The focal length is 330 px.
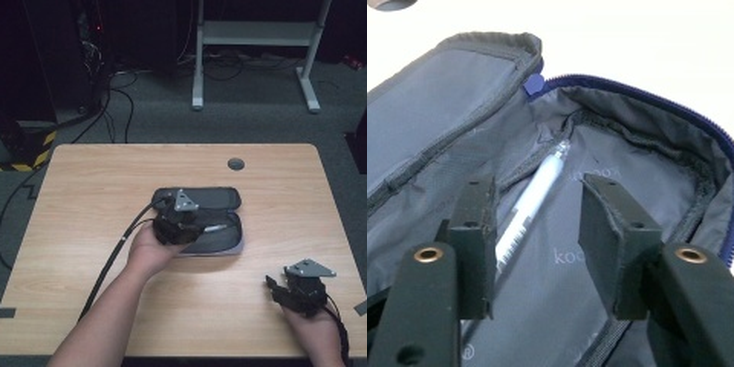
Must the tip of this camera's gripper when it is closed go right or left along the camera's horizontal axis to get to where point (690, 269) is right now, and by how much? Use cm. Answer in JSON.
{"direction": "right", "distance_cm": 3.3}

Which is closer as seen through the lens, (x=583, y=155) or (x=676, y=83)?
(x=583, y=155)

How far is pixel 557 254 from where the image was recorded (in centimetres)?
17.2

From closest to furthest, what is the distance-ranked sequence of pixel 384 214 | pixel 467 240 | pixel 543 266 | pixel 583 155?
pixel 467 240 → pixel 384 214 → pixel 543 266 → pixel 583 155

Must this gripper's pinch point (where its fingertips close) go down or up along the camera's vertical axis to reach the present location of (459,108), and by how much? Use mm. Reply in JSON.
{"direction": "up", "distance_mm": 48}

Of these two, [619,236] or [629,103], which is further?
[629,103]

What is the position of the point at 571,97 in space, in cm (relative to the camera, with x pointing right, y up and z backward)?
(1.2, 5.2, -20.2)

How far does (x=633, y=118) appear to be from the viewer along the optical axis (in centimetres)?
19.3

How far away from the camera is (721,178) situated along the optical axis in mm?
164

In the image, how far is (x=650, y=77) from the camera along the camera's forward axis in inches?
10.12

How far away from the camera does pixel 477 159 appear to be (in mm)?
176

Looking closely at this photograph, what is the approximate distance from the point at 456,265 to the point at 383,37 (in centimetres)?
25.9

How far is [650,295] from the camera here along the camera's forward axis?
7.6cm

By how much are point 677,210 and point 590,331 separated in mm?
74

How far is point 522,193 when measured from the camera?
0.610 feet

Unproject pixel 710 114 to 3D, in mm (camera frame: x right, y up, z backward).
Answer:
(108, 48, -243)

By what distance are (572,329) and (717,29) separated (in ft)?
0.89

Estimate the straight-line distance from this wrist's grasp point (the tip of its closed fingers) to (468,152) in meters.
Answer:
0.07

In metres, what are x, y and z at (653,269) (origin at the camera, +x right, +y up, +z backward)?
(0.022, -0.019, -0.076)

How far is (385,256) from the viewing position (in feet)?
0.48

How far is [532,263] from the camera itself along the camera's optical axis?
16.9cm

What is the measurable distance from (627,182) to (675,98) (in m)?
0.09

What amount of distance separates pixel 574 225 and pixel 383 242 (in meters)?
0.10

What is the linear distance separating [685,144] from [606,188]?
100 millimetres

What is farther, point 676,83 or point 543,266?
point 676,83

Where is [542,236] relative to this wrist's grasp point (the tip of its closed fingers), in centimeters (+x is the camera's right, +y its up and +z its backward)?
(0.1, -2.0, -6.3)

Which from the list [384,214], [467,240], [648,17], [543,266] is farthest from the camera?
[648,17]
